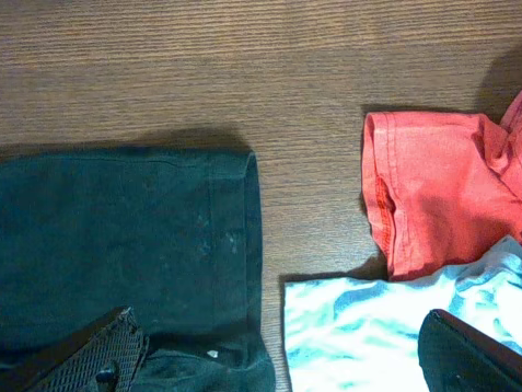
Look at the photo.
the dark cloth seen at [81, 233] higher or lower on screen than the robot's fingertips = higher
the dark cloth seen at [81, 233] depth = 23.6 cm
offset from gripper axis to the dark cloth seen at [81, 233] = 13.3 cm left, 5.0 cm down
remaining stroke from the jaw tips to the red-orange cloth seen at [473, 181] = 15.9 cm
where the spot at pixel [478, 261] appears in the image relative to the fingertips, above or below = above
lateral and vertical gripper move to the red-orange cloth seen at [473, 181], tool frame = 13.5 cm right, 2.3 cm down
